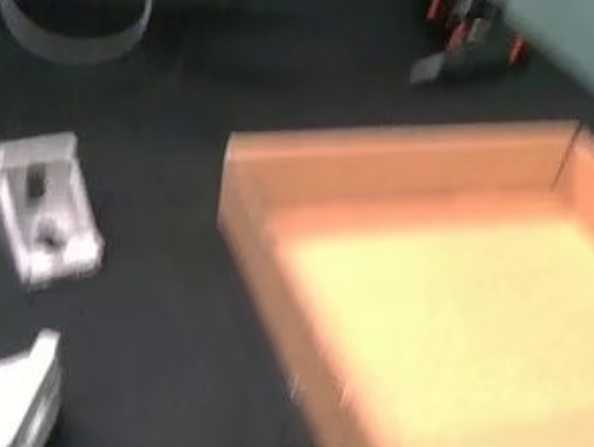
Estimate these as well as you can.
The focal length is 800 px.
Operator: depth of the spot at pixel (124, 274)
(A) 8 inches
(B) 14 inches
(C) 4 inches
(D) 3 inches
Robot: (B)
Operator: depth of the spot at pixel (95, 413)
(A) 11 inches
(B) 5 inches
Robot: (A)
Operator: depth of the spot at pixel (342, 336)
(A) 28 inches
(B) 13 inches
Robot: (B)
